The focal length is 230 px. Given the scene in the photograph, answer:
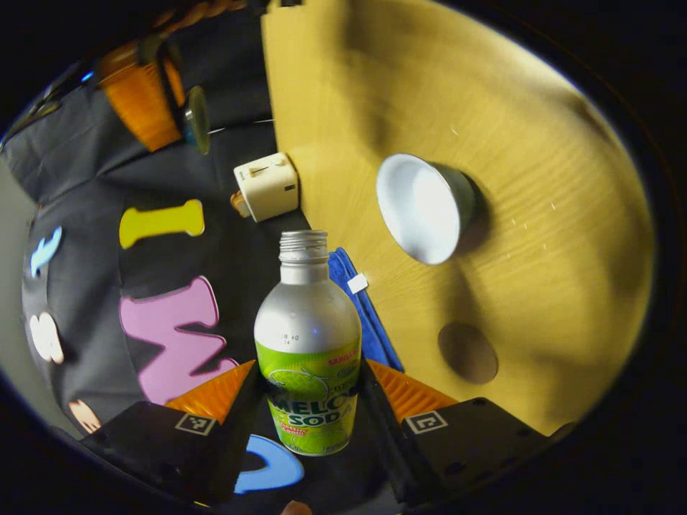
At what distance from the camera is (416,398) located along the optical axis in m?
0.09

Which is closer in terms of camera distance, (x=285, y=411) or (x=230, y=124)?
(x=285, y=411)

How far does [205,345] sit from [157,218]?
544mm

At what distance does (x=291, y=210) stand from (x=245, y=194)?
182 mm

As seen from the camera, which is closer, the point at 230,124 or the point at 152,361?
the point at 152,361

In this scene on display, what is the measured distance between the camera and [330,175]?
0.40 meters

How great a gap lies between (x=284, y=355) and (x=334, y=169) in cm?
34.6

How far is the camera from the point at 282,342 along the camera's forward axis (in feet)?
0.32

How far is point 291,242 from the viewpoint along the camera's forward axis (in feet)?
0.37

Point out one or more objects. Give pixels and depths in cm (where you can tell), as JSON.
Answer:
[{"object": "silver bottle", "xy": [308, 336], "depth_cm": 9.8}, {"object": "teacup", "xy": [422, 207]}, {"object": "wooden table", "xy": [540, 287]}, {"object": "round brown coaster", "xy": [467, 353], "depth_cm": 19.4}]

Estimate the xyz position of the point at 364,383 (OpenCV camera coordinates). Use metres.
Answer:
(0.014, 0.081, 0.113)

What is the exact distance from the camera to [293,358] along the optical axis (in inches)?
3.79

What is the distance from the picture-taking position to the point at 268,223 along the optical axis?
687 millimetres

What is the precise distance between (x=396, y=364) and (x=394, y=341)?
0.183ft

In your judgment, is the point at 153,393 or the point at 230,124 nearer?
the point at 153,393

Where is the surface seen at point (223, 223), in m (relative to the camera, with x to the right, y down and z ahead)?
(-0.371, -0.124, 0.649)

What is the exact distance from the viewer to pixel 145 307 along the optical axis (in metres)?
0.44

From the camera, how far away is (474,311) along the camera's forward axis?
0.18 m
